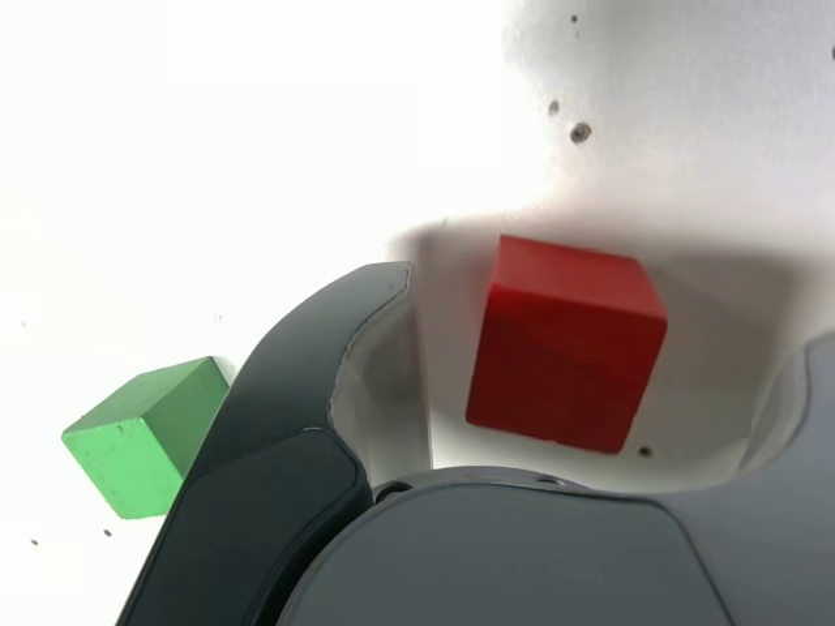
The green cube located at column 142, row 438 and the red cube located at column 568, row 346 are 5.4 in apart.
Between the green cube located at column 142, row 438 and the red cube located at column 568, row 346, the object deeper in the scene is the green cube.
